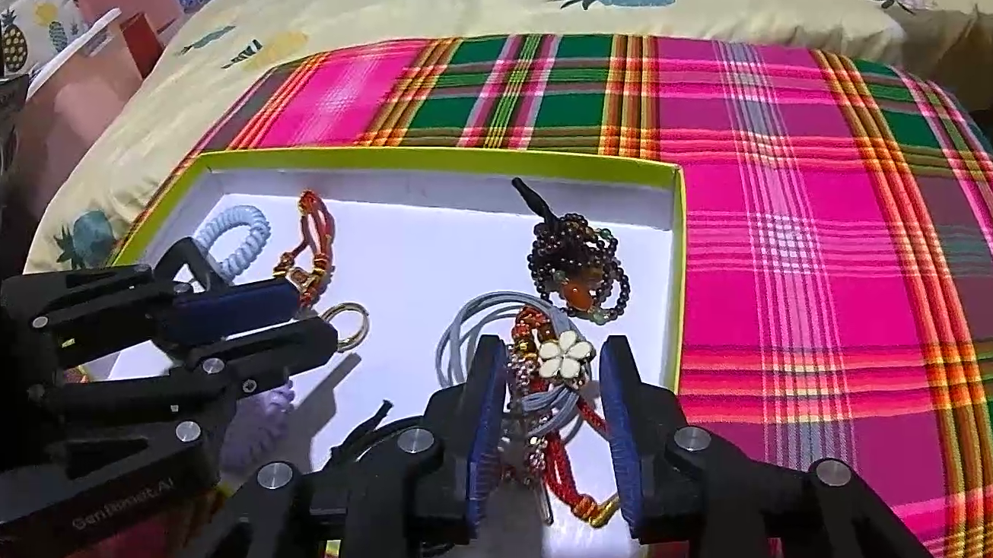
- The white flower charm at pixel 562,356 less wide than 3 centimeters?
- Yes
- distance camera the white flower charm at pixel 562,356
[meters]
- I'd say 0.145 meters.
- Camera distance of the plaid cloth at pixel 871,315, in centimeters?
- The plaid cloth at pixel 871,315 sits about 14.9 centimeters away.
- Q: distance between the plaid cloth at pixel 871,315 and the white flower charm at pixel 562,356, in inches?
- It comes to 4.8 inches.
